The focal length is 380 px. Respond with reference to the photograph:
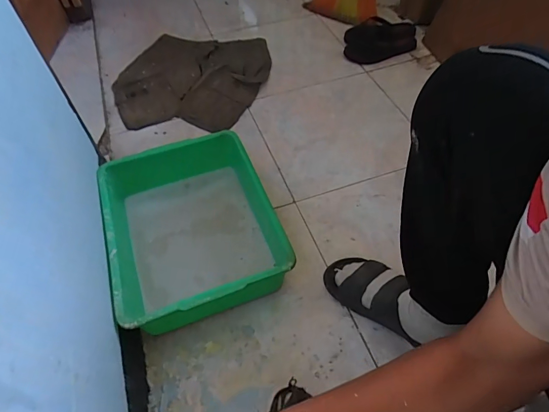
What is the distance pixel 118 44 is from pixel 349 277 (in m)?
1.21

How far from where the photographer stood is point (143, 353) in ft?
2.25

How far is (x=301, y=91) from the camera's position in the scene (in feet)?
3.75

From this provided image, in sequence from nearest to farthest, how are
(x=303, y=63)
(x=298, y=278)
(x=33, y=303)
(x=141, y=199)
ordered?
(x=33, y=303)
(x=298, y=278)
(x=141, y=199)
(x=303, y=63)

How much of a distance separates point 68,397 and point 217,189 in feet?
1.77

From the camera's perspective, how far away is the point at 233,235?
803 millimetres

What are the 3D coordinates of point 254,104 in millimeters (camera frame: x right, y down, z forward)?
(-59, -296, 1103)

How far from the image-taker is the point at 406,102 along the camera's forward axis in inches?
42.11

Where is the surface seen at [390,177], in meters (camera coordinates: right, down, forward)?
(0.286, -0.070, 0.924)

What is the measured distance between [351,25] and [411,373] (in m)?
1.30

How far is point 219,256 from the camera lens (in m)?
0.76

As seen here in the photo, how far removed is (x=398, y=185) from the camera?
0.90 m

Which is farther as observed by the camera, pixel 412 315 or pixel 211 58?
pixel 211 58

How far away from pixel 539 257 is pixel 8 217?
0.48 metres

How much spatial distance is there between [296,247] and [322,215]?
4.31 inches

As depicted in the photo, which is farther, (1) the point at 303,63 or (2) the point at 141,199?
(1) the point at 303,63

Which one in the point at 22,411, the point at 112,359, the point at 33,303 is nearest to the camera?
the point at 22,411

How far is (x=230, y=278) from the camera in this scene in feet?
2.41

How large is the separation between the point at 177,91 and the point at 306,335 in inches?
32.67

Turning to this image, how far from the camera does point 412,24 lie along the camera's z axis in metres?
1.34

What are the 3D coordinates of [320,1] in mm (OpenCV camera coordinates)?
(172, -763, 1407)

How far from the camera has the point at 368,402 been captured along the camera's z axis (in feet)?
1.27

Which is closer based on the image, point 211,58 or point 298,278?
point 298,278
